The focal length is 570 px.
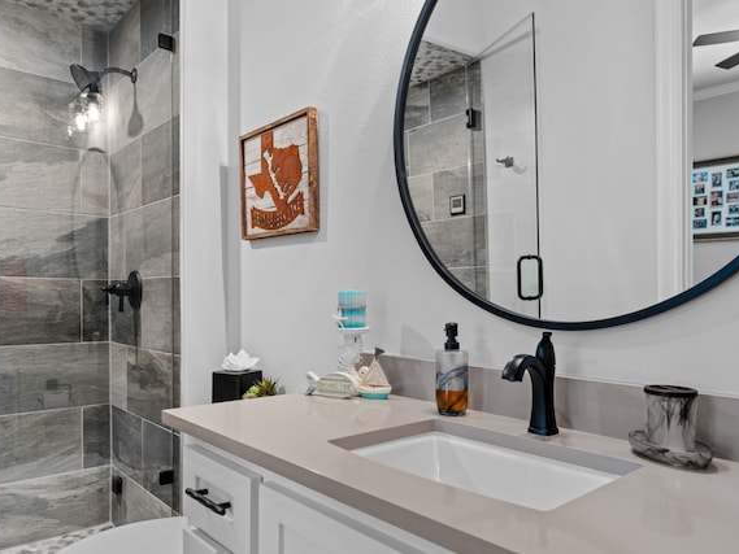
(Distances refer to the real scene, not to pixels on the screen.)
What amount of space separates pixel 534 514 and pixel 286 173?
1.33 metres

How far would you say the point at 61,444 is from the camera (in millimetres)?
2532

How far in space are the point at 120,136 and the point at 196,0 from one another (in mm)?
876

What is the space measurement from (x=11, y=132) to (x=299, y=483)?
2.36m

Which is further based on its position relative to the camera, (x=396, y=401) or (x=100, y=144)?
(x=100, y=144)

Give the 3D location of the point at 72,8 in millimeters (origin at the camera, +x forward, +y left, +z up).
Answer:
(2531, 1339, 1210)

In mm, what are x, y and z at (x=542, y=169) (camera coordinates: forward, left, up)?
(1095, -330, 206)

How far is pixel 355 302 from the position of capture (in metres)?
1.38

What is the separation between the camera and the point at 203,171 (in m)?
1.99

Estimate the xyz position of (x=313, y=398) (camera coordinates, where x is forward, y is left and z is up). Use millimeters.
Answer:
(1343, 133, -289)

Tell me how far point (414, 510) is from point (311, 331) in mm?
1054

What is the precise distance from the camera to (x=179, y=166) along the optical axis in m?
2.03

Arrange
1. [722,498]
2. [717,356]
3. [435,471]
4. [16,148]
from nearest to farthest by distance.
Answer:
[722,498] → [717,356] → [435,471] → [16,148]

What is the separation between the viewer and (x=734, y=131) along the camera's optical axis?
2.82 feet

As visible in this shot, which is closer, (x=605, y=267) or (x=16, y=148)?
(x=605, y=267)

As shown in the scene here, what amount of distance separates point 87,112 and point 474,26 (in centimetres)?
209

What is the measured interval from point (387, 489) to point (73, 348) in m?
2.32

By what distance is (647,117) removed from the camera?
37.1 inches

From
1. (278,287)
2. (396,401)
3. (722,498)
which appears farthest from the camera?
(278,287)

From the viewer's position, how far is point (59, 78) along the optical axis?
8.50 feet

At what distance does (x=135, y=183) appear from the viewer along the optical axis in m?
2.46

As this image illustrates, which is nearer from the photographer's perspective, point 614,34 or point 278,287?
point 614,34

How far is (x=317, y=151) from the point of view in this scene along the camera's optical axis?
5.42 feet
